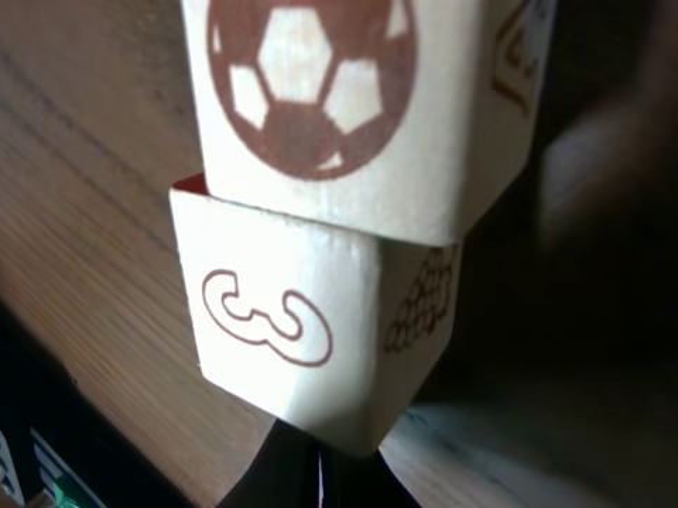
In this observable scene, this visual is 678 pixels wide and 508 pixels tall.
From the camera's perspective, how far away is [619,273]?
2.40 inches

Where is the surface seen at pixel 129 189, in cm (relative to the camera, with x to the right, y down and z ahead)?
(-5.2, -1.6, 11.1)

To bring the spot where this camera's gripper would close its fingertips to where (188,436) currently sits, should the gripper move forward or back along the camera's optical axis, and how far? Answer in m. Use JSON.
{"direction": "forward", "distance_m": 0.053}

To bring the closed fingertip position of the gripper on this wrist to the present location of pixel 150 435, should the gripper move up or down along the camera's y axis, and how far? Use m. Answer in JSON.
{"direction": "down", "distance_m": 0.033}

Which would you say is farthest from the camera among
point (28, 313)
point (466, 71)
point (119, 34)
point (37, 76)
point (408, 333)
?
point (28, 313)

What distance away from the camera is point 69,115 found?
0.366 feet

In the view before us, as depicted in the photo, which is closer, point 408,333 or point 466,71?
point 466,71

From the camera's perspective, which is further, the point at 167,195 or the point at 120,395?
the point at 120,395

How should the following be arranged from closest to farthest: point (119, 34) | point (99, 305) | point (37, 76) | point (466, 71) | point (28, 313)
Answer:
point (466, 71) < point (119, 34) < point (37, 76) < point (99, 305) < point (28, 313)

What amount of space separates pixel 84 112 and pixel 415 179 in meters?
0.103

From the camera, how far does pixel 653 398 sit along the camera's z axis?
0.213 feet

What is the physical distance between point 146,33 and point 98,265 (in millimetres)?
77

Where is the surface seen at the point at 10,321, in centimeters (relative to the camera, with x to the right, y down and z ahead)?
(-15.2, 3.1, 20.1)

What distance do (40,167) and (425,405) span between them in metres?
0.127

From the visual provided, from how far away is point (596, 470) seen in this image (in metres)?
0.074

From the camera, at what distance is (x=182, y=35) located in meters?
0.083

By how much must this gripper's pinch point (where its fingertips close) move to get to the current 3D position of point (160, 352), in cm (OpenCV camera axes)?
(-4.8, -0.5, 4.1)

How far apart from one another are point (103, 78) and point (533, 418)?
4.32 inches

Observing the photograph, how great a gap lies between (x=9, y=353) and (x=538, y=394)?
225mm

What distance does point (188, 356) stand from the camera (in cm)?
12.7

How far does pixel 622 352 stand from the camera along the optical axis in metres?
0.065

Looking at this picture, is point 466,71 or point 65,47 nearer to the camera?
point 466,71

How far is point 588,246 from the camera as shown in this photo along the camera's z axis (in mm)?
62

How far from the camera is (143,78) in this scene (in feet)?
0.304

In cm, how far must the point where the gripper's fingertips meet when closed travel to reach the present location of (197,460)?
7.9

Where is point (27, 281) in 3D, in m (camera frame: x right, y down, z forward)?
(-0.122, 0.011, 0.171)

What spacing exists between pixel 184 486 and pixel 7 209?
11.9cm
